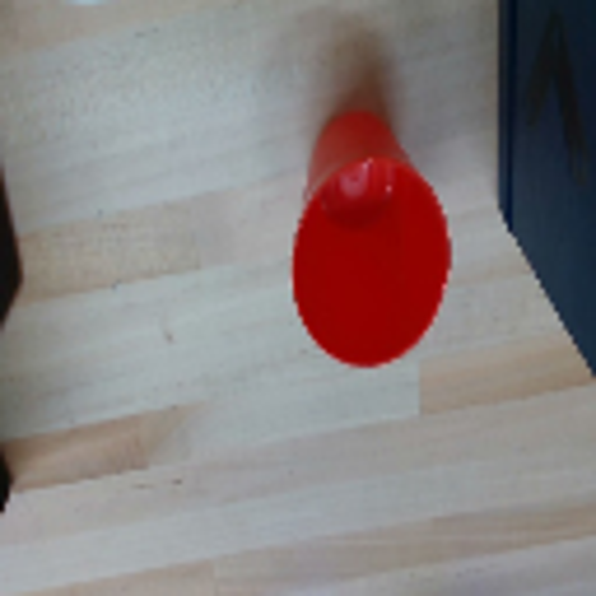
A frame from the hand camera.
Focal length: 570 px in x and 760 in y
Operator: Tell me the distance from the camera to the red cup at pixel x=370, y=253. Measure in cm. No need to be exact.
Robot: 32 cm
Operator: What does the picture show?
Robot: A red cup seen from above on a light wooden surface, with a dark blue object at the right and dark shapes at the left edge.
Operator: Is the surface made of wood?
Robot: Yes, it looks like a light wooden surface.
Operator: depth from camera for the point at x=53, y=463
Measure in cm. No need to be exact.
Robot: 41 cm
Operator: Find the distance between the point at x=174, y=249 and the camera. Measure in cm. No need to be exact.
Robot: 35 cm
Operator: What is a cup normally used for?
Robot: Holding drinks.
